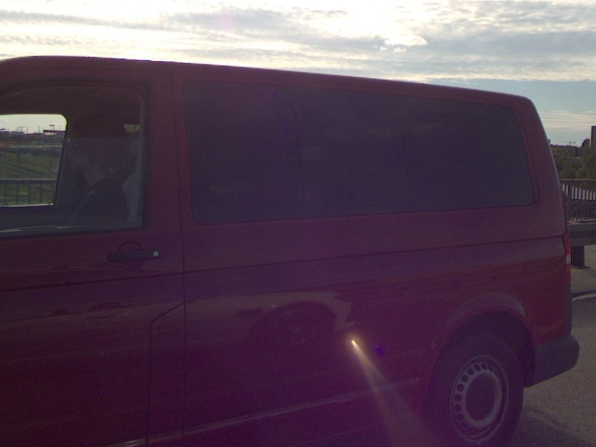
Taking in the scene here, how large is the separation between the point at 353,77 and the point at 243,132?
1.46 metres

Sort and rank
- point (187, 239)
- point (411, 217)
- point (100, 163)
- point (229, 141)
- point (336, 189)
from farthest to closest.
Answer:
point (229, 141)
point (336, 189)
point (411, 217)
point (100, 163)
point (187, 239)

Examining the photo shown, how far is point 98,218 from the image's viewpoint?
105 inches

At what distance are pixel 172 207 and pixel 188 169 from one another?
16cm

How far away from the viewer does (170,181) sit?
2.55m

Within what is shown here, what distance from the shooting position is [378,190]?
314 cm

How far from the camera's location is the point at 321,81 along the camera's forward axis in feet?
9.85

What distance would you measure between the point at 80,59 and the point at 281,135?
233 centimetres

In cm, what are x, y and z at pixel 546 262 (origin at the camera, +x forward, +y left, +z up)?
(371, -140, -21)

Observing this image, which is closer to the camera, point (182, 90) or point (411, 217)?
point (182, 90)

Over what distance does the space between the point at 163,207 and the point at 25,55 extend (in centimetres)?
74

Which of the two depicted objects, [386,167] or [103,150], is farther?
[386,167]

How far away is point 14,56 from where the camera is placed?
7.70 ft

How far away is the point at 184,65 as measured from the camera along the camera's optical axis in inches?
105

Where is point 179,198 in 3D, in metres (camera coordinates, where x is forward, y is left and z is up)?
(2.57, 0.47, 0.09)

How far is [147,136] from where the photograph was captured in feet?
8.36

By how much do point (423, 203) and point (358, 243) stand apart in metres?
0.45

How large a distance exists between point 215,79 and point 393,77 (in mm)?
1026

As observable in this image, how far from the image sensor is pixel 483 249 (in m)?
3.39

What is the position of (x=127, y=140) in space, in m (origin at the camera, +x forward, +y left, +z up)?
(2.80, 0.74, 0.34)

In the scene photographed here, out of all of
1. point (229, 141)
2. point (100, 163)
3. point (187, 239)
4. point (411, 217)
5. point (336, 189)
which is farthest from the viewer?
point (229, 141)

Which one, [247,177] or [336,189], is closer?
[336,189]

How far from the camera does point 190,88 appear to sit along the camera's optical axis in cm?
260
